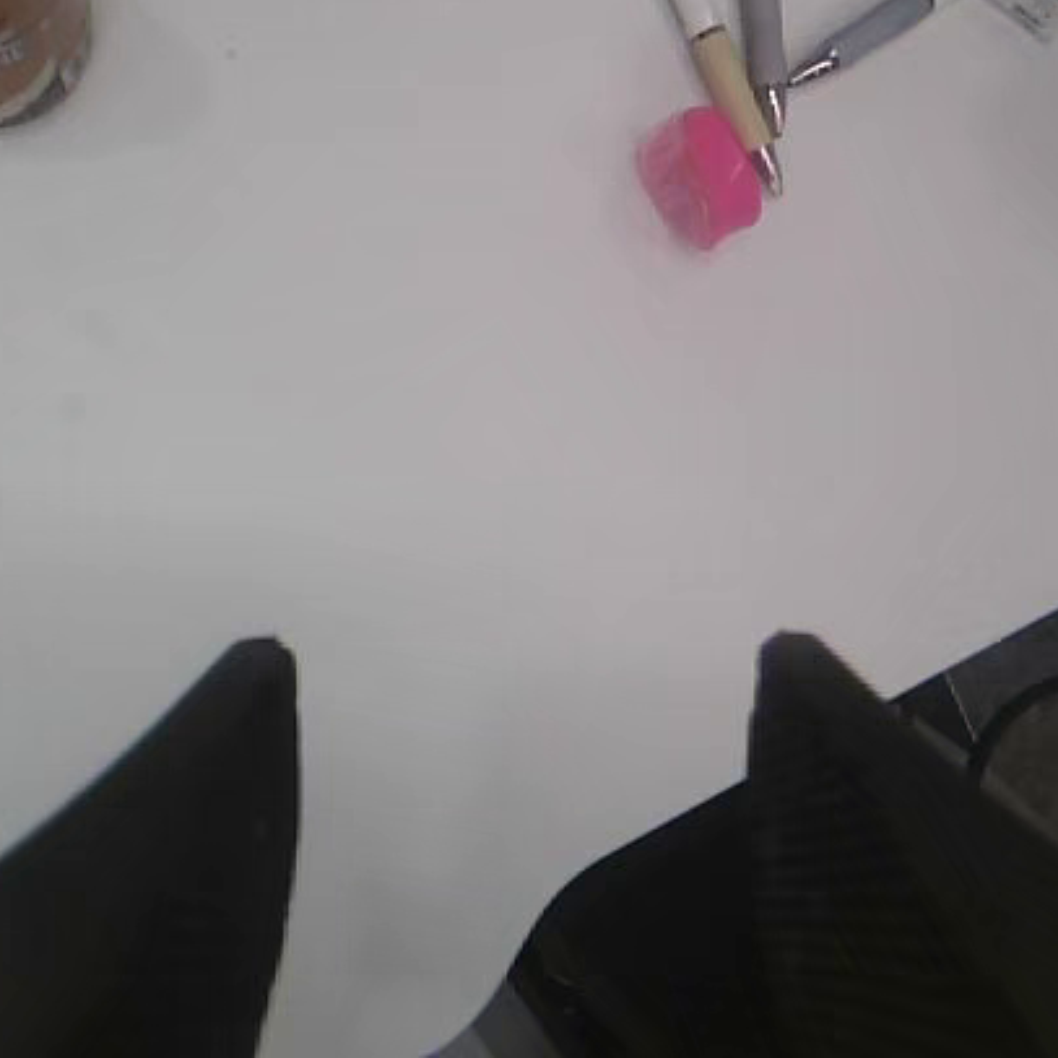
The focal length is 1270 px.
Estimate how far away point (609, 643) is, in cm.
37.6
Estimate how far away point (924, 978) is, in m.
0.077
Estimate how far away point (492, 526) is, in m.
0.373
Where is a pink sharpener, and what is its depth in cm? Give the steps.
Pixel: (700, 180)
Edges: (667, 124), (733, 233)
Span in the image = √((733 − 667)² + (233 − 124)²) = 127 px
Actual span ≈ 3.7 cm
Distance = focal length × actual span ÷ span in the image = 1270 × 3.7 ÷ 127 = 37.0 cm
